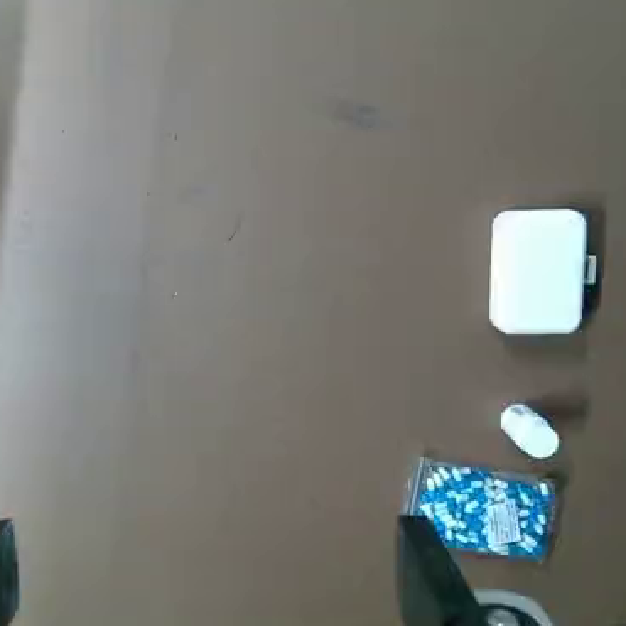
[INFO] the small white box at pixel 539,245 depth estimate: 55.8 centimetres
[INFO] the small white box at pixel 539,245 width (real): 7.7 centimetres
